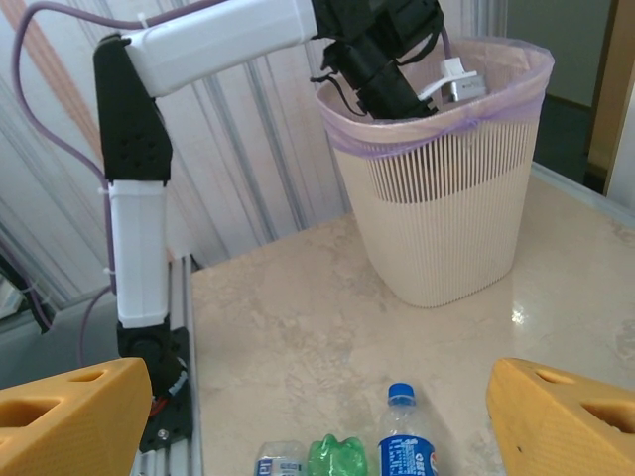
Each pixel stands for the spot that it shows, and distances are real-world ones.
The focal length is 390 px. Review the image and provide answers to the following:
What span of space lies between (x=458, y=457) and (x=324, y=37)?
1.530 ft

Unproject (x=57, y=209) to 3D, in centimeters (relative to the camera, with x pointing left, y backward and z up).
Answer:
(48.3, -72.5, 4.8)

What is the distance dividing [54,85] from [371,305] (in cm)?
62.0

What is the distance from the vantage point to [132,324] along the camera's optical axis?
0.480 metres

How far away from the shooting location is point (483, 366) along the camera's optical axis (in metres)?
0.487

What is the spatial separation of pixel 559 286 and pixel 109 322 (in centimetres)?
77.7

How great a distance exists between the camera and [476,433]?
0.428m

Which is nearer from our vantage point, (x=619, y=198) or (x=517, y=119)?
(x=517, y=119)

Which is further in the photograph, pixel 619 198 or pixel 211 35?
pixel 619 198

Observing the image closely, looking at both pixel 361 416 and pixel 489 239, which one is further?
pixel 489 239

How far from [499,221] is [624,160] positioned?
0.382 meters

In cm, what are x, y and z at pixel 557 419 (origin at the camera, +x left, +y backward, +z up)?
(-4.3, -6.8, -3.2)

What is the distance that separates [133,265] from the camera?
0.453m

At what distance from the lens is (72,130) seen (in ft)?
2.186

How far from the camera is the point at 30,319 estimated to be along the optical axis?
0.815m

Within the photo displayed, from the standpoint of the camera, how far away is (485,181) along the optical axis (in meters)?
0.450

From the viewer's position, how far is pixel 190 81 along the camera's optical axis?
384mm
